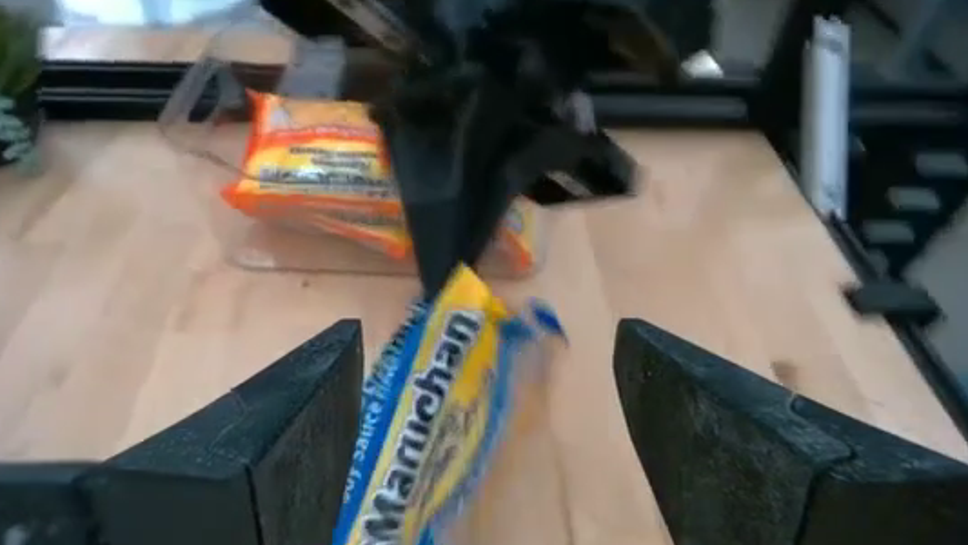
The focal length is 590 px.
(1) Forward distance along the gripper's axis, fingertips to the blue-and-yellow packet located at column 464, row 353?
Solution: 3.2in ahead.
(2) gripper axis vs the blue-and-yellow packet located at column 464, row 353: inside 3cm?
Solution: No
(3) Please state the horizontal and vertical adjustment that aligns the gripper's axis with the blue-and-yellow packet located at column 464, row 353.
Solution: Move 0.1in left and 1.8in down.
